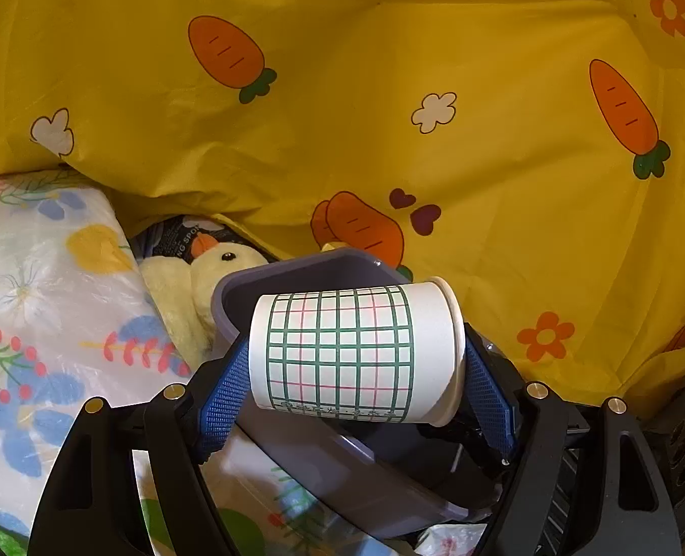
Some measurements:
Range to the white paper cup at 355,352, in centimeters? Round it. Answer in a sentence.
The camera sees the white paper cup at 355,352 at a depth of 10 centimeters.

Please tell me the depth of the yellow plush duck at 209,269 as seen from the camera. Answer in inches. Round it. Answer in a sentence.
Looking through the camera, the yellow plush duck at 209,269 is about 14 inches away.

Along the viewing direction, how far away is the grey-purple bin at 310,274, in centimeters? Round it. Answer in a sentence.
The camera is separated from the grey-purple bin at 310,274 by 29 centimeters.

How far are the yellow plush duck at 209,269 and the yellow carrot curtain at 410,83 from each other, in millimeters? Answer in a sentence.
A string stretched from the yellow plush duck at 209,269 to the yellow carrot curtain at 410,83 would measure 370 millimeters.

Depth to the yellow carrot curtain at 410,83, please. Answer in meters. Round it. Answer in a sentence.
The yellow carrot curtain at 410,83 lies at roughly 0.36 meters from the camera.

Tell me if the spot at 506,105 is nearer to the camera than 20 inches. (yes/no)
Yes.

